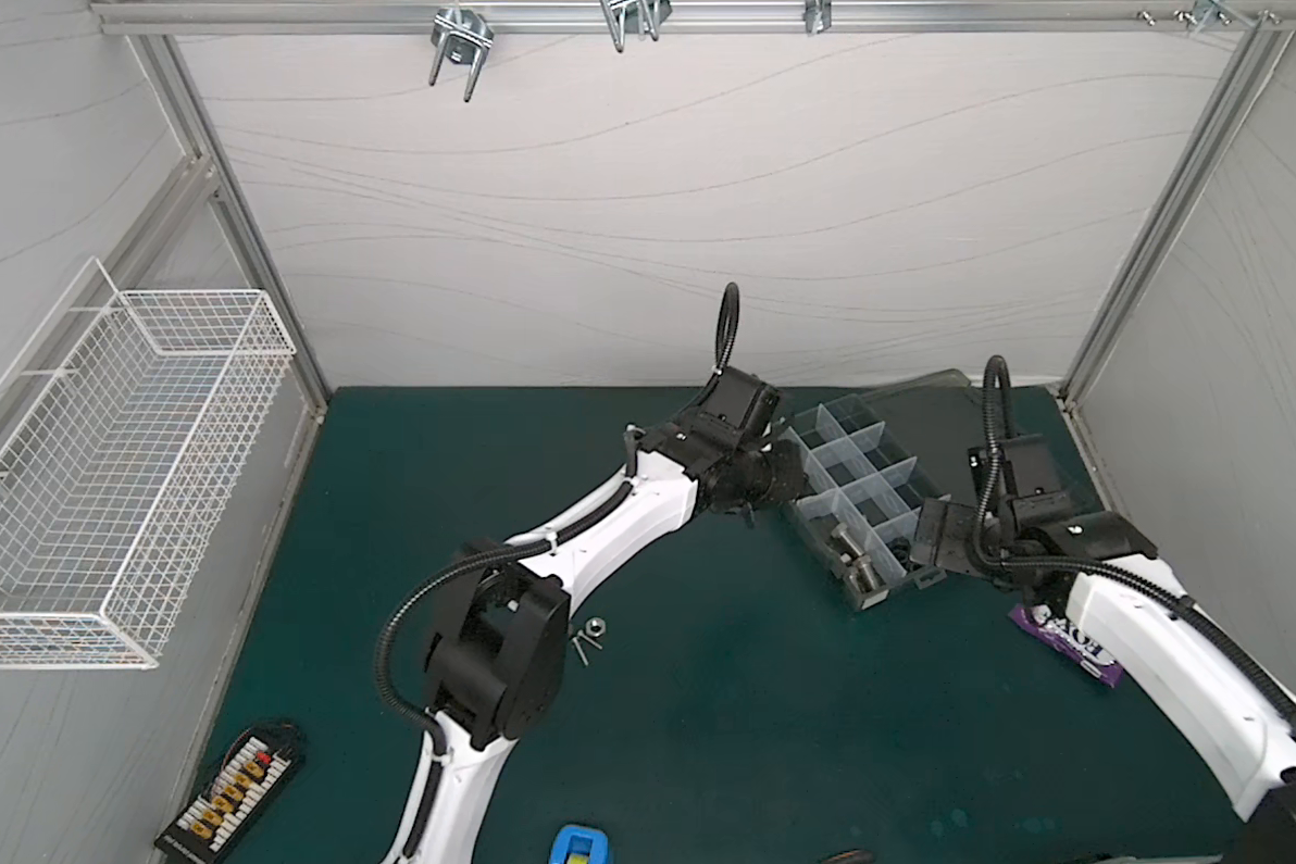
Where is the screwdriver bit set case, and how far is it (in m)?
(262, 755), 0.862 m
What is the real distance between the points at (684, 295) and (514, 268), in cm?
24.2
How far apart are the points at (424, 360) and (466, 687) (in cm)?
75.8
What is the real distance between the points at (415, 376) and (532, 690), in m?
0.836
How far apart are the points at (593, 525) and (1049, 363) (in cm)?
95.2
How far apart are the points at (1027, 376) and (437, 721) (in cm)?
107.5
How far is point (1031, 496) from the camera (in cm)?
65.2
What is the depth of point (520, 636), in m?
0.541
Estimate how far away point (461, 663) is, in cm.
56.8
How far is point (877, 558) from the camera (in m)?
1.019
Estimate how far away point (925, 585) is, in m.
0.981
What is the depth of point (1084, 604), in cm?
57.0
